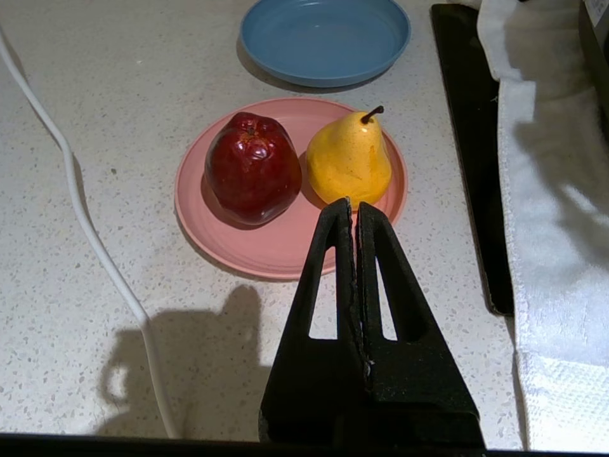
**Question:** Quick one: the surface at (193, 98) nearer the lens than the white towel near (586, 254)? Yes or no?
**Answer:** No.

**Question:** How far off is the surface at (40, 200) from the white towel near (586, 254)?
**Answer:** Approx. 43.3 cm.

**Question:** Depth-wise, which is further back, the surface at (415, 125) or the surface at (155, 377)?
**Answer:** The surface at (415, 125).

**Question:** Could you tell me how far apart the surface at (415, 125) and the surface at (51, 190) really are?
**Answer:** Approx. 32.7 cm.

**Question:** Which sits further from the lens, the surface at (150, 223) or the surface at (92, 113)?
**Answer:** The surface at (92, 113).

**Question:** Please report the distance between the lens and the surface at (51, 190).
**Answer:** Approx. 33.8 cm.

**Question:** How far does the camera sit from the surface at (40, 200)?
**Answer:** Approx. 33.2 cm.

